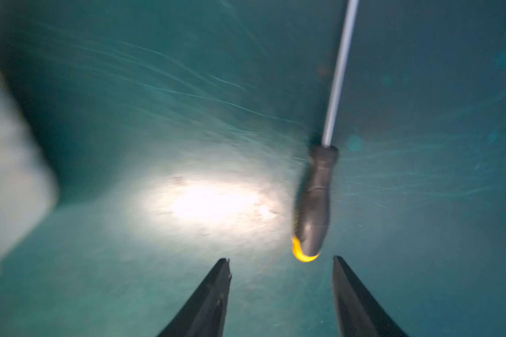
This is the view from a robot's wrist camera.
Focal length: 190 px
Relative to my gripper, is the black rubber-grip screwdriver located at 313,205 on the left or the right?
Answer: That's right.
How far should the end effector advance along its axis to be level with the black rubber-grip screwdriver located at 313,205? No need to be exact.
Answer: About 5cm along the axis.
